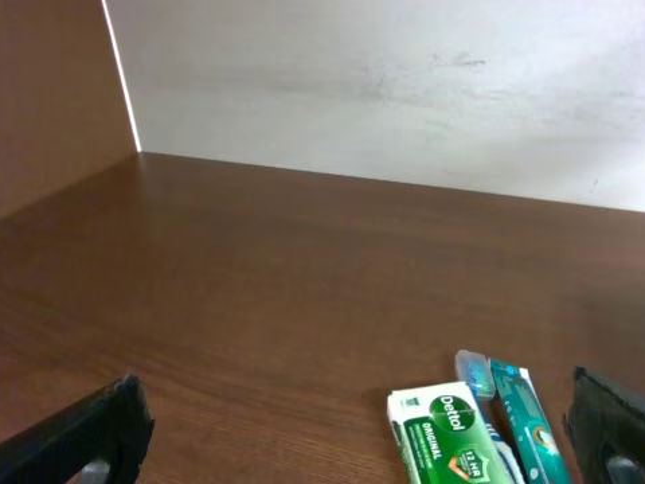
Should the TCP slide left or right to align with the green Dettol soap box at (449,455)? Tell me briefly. Confirmed: right.
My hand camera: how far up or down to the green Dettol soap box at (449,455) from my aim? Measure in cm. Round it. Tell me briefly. Around 14 centimeters down, I think.
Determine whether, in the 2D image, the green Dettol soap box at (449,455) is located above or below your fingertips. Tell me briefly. The green Dettol soap box at (449,455) appears below the fingertips in the 2D image.
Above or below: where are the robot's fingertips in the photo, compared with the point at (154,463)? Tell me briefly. The robot's fingertips appear above the point at (154,463) in the photo.
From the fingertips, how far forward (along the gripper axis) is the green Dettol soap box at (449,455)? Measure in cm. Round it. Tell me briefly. 9 centimeters or so.
